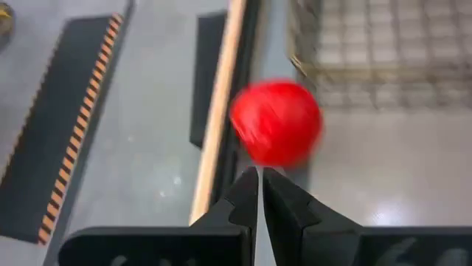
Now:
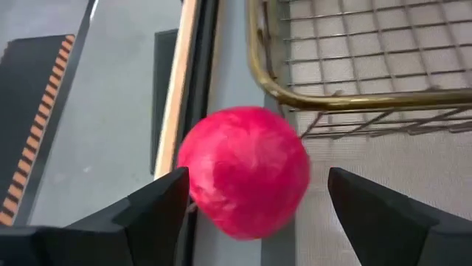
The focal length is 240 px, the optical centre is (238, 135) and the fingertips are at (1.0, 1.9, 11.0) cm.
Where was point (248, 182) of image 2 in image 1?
[279, 129]
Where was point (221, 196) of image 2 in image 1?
[261, 138]
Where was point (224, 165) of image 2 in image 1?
[265, 120]
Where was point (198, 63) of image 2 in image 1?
[243, 49]
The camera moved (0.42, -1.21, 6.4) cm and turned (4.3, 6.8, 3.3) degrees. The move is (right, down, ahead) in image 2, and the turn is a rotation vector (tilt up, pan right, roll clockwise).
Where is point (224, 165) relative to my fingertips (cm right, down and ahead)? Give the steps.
Same point in image 1: (265, 120)
Lens distortion: small
Corrected for the turn = (265, 120) rotated by (-4.3, -6.8, -3.3) degrees = (236, 137)
Disparity in y = 137 − 165 = -28 px
Pixels from centre = 137 − 135 = 2 px
Depth = (focal length × move down − pixels from centre × move ahead) / disparity = (240 × (-1.21) − 2 × 6.4) / (-28) = (-290.4 − 12.8) / (-28) = -303.2 / (-28) = 10.8 cm
Right of the camera = (x − centre x) × depth / focal length = (224 − 238) × 10.8 / 240 = -0.6 cm
Down from the camera = (y − centre y) × depth / focal length = (165 − 135) × 10.8 / 240 = 1.4 cm
From the fingertips = (right, down, depth) − fingertips = (-0.6, 1.4, 10.8) − (1.0, 1.9, 11.0) = (-1.6, -0.5, -0.2) cm
Between the fingers? yes
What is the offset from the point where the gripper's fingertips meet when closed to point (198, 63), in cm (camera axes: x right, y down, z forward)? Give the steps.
Same point in image 1: (243, 49)
Lens distortion: small, but there's too little parallax to triangulate reliably
Estimated depth ≈ 21.5 cm
Right of the camera = (x − centre x) × depth / focal length = (198 − 238) × 21.5 / 240 = -3.6 cm
Down from the camera = (y − centre y) × depth / focal length = (63 − 135) × 21.5 / 240 = -6.5 cm
From the fingertips = (right, down, depth) − fingertips = (-3.6, -6.5, 21.5) − (1.0, 1.9, 11.0) = (-4.6, -8.4, 10.5) cm
Between the fingers? no
